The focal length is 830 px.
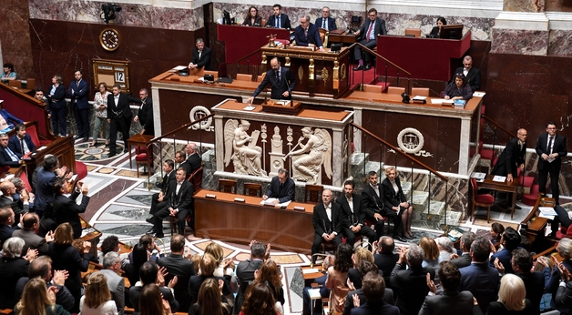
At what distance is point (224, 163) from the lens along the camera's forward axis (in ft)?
43.3

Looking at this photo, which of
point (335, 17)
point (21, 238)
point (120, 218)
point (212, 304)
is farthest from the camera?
point (335, 17)

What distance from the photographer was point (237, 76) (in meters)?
14.6

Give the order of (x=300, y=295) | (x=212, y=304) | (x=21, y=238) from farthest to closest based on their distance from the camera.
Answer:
(x=300, y=295) > (x=21, y=238) > (x=212, y=304)

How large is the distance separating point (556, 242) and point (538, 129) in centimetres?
411

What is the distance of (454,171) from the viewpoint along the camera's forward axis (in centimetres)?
1317

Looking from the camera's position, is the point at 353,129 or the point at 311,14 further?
the point at 311,14

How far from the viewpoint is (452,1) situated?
51.2ft

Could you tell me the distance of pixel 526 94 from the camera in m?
14.1

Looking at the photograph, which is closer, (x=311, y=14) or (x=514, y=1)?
(x=514, y=1)

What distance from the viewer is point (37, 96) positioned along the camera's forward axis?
15765mm

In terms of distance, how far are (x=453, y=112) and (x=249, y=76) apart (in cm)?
371

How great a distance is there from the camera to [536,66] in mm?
13898

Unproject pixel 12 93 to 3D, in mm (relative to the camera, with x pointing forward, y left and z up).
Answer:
(15281, 5023, 1179)

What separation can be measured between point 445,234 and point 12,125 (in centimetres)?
783

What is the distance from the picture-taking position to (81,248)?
882 centimetres

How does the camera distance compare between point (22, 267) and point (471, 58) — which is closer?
point (22, 267)

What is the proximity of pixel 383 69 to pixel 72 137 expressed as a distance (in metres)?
5.59

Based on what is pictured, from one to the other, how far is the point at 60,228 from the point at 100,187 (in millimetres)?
5963

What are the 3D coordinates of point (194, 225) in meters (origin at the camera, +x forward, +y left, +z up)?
(12.45, 1.37, -1.01)

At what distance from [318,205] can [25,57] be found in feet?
30.6

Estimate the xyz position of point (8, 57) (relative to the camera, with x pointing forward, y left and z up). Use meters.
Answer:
(17.95, 5.98, 2.15)

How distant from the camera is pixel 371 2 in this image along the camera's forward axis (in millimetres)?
16264
